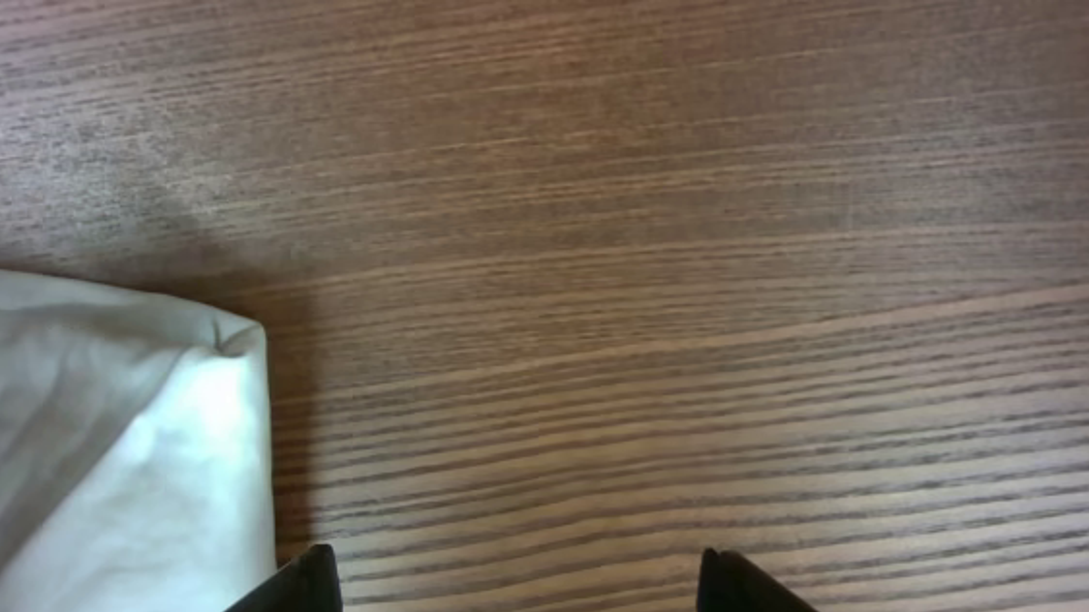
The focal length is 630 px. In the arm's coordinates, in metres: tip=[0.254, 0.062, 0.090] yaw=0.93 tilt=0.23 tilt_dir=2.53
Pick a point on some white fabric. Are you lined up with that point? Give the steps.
White fabric: at (97, 458)
Where the gripper would land: (536, 393)
Error right in the picture ≈ -0.128 m
Error up in the picture ≈ -0.016 m
Picture right, in the arm's axes = (cos(yaw), sin(yaw)) = (cos(0.93), sin(0.93)) = (0.598, 0.802)
Picture up, in the arm's axes = (-sin(yaw), cos(yaw)) = (-0.802, 0.598)
Move = error right × picture right + error up × picture up = -0.128 × (0.598, 0.802) + (-0.016) × (-0.802, 0.598) = (-0.064, -0.112) m
New position = tip + move = (0.254, 0.062) + (-0.064, -0.112) = (0.190, -0.050) m
Length of the move = √((-0.064)² + (-0.112)²) = 0.129 m
Lined up (within 0.02 m)? 0.129 ≥ 0.02, so no
